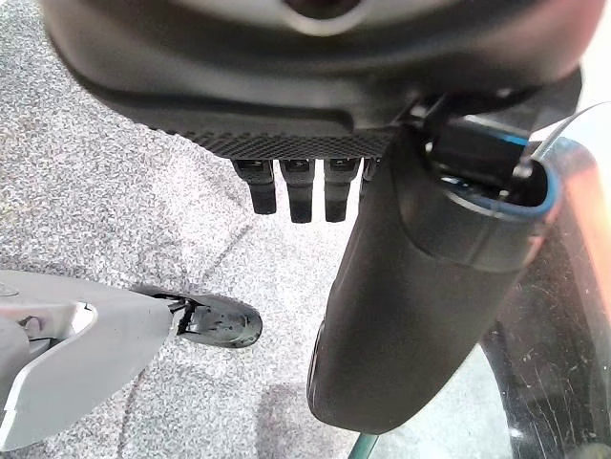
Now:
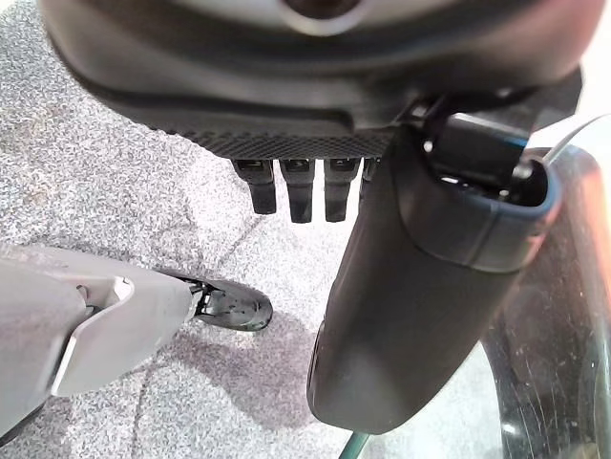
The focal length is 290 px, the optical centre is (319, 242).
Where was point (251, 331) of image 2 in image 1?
[240, 347]
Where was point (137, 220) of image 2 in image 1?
[116, 235]
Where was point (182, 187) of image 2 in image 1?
[163, 199]
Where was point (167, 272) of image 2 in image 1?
[147, 289]
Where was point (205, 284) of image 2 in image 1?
[189, 300]
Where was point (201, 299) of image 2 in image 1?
[185, 317]
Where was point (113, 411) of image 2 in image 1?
[94, 441]
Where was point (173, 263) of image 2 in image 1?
[154, 279]
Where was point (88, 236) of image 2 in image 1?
[62, 254]
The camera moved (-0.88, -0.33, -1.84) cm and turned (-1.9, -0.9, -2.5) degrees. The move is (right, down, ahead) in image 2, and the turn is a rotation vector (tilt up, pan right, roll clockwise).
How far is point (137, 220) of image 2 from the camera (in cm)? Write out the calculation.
Same point in image 1: (116, 235)
Lens distortion: small
Without the rotation = (116, 235) rotated by (1.9, 0.9, 2.5) degrees = (123, 217)
Parallax in x = 123 - 137 = -14 px
Pixels from centre = 123 - 319 = -196 px
Depth = (focal length * move right - pixels from centre * move ahead) / parallax = (290 * (-0.88) - (-196) * (-1.84)) / (-14) = (-255.2 - 360.64) / (-14) = -615.84 / (-14) = 44.0 cm
